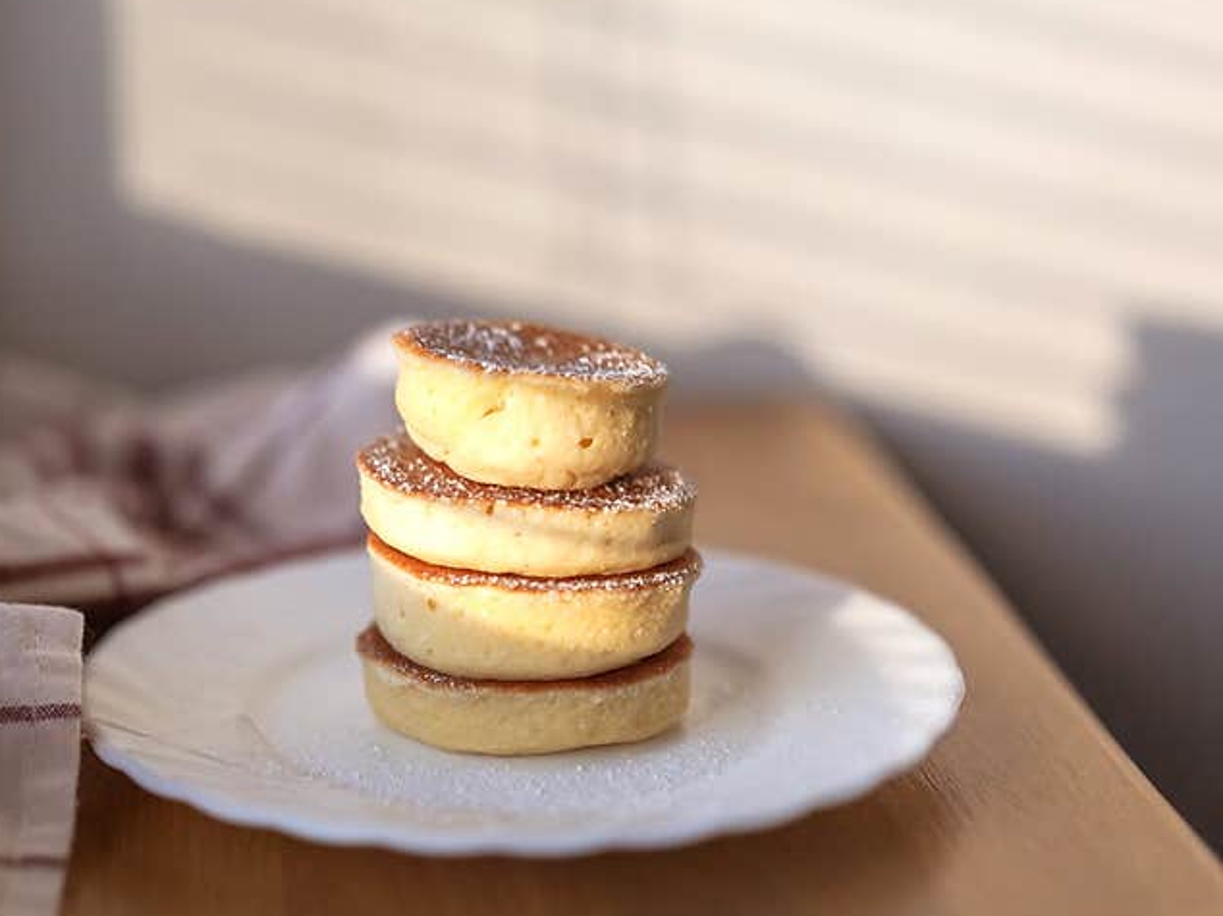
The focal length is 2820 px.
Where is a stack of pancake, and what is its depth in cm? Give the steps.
Location: (527, 544)
Edge pixels: (512, 321), (539, 749)
Apparent size = √((539 − 512)² + (749 − 321)²) = 429 px
Actual size ≈ 9.6 cm
Depth = focal length × actual size ÷ apparent size = 2820 × 9.6 ÷ 429 = 63.1 cm
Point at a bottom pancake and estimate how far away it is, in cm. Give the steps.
Location: (523, 702)
Edge pixels: (369, 699), (685, 706)
Apparent size = √((685 − 369)² + (706 − 699)²) = 316 px
Actual size ≈ 7.1 cm
Depth = focal length × actual size ÷ apparent size = 2820 × 7.1 ÷ 316 = 63.4 cm
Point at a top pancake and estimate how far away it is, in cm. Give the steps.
Location: (531, 351)
Edge pixels: (394, 334), (666, 371)
Apparent size = √((666 − 394)² + (371 − 334)²) = 275 px
Actual size ≈ 6.4 cm
Depth = focal length × actual size ÷ apparent size = 2820 × 6.4 ÷ 275 = 65.6 cm
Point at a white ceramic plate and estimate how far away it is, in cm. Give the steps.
Location: (363, 781)
Edge pixels: (85, 720), (950, 720)
Apparent size = 950 − 85 = 865 px
Actual size ≈ 19.6 cm
Depth = focal length × actual size ÷ apparent size = 2820 × 19.6 ÷ 865 = 63.9 cm
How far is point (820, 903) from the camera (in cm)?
57.3
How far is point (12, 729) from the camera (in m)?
0.609
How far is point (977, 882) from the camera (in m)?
0.582
